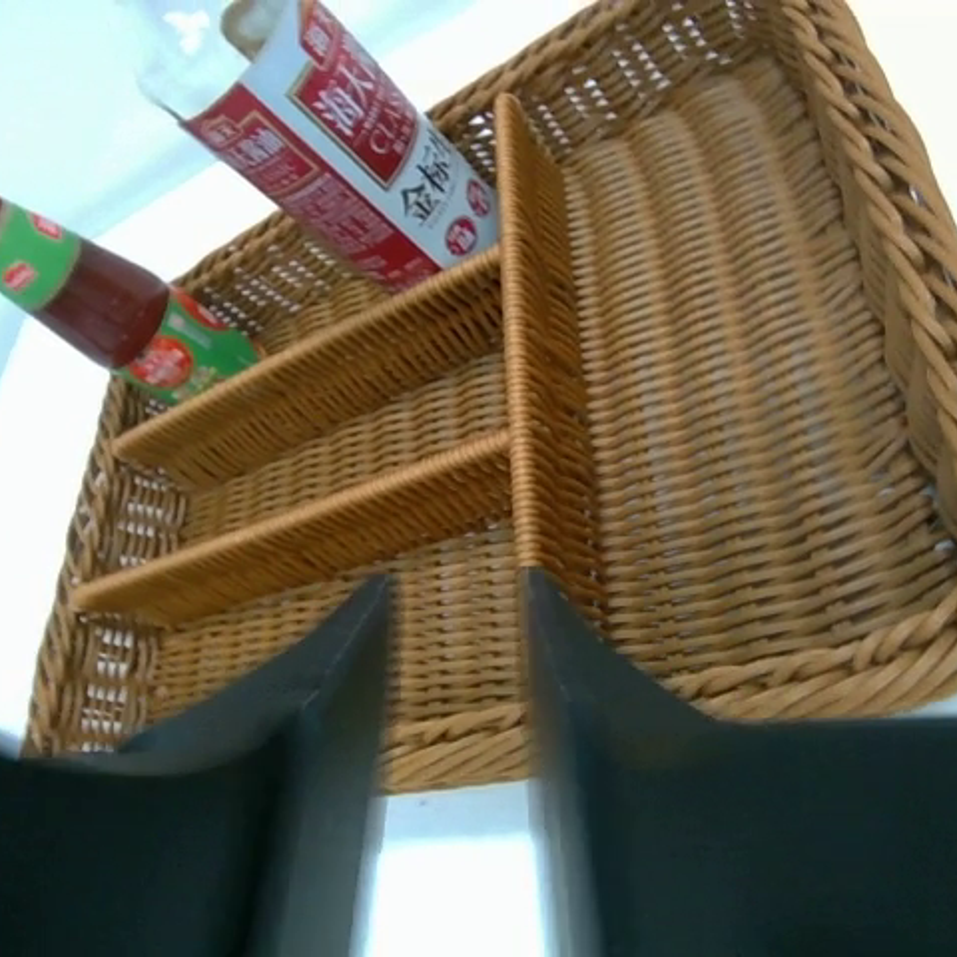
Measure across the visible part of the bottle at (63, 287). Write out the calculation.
Real size ≈ 4.2 cm
Edge pixels: (42, 322), (91, 242)
Apparent size = sqrt((91 - 42)^2 + (322 - 242)^2) = 94 px
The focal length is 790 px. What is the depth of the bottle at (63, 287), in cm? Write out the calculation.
Distance from the camera = focal length * real size / apparent size = 790 * 4.2 / 94 = 35.3 cm
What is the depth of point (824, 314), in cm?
26.4
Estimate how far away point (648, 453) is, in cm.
28.2
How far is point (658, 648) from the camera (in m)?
0.25
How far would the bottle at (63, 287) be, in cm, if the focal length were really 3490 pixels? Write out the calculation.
Distance from the camera = focal length * real size / apparent size = 3490 * 4.2 / 94 = 155.9 cm
